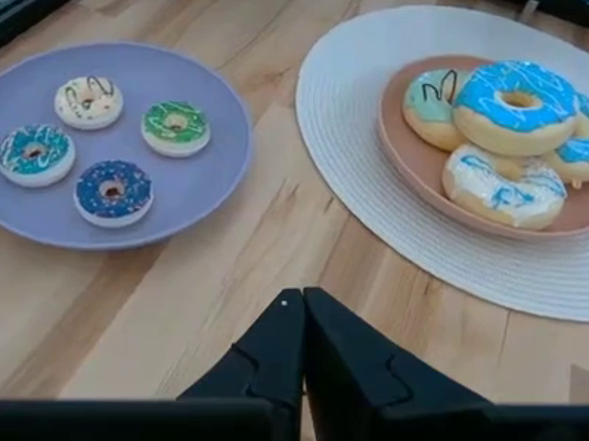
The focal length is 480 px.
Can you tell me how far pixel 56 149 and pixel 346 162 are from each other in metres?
0.202

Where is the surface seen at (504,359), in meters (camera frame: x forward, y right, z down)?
(0.294, 0.125, 0.084)

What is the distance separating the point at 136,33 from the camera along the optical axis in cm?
41.3

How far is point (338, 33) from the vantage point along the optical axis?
1.505ft

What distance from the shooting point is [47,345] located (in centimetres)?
24.9

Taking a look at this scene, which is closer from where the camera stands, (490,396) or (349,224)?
(490,396)

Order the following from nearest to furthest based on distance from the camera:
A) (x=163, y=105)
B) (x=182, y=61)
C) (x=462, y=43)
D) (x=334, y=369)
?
(x=334, y=369) < (x=163, y=105) < (x=182, y=61) < (x=462, y=43)

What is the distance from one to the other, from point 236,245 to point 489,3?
1.402 feet

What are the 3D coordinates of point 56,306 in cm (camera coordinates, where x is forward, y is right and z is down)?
(26.2, -13.6, 4.9)

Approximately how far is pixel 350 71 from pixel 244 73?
9.4cm

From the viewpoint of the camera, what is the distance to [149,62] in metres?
0.371

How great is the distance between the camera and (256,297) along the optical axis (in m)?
0.288

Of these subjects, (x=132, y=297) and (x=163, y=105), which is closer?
(x=132, y=297)

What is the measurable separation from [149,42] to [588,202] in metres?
0.366

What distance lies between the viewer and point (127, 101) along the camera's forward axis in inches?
13.99

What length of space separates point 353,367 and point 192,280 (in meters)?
0.230

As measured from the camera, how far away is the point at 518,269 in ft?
1.089

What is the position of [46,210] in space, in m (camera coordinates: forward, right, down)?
(0.288, -0.155, -0.006)

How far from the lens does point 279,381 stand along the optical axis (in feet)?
0.208

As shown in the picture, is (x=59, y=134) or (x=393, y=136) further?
(x=393, y=136)

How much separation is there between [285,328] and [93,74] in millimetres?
343

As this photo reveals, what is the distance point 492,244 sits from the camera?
1.118 feet

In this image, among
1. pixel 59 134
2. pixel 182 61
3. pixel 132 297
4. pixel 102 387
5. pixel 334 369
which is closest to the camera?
pixel 334 369
